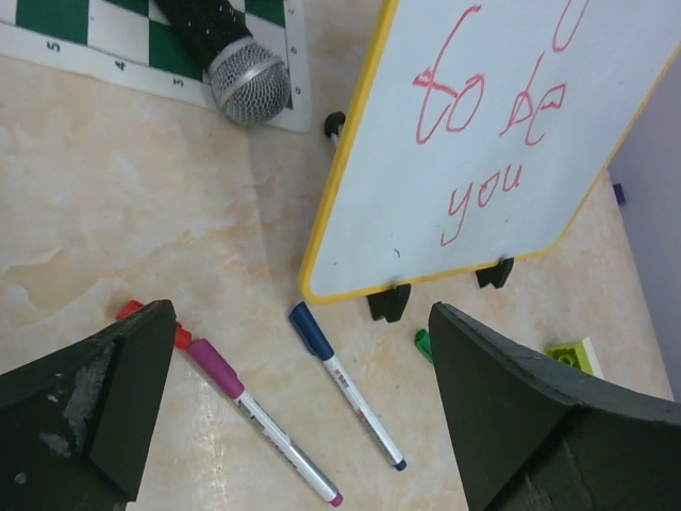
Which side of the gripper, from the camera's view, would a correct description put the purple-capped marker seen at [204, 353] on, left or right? Left
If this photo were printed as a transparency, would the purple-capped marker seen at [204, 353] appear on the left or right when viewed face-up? Left
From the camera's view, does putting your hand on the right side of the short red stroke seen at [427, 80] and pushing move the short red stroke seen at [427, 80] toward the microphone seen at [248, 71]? Yes
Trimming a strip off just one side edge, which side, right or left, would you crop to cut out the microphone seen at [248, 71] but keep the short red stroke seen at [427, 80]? Left
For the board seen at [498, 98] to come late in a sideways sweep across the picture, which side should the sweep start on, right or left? Left
